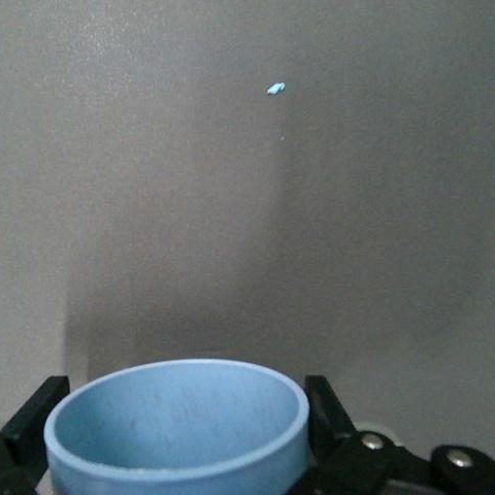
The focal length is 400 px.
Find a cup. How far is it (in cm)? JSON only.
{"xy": [184, 427], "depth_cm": 14.9}
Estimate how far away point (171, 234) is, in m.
0.165
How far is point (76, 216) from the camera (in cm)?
16.6
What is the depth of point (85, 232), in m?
0.166
